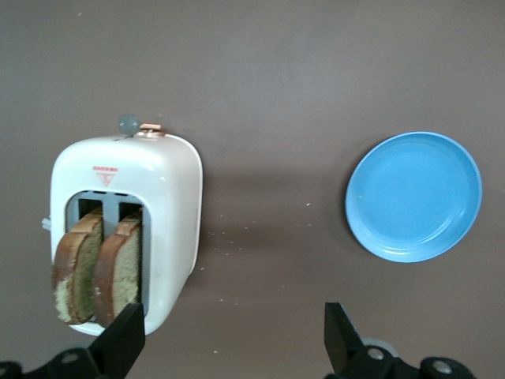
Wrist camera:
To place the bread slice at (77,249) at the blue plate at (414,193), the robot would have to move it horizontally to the right in the image.
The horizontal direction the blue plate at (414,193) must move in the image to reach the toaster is left.
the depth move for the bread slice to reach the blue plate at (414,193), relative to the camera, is farther
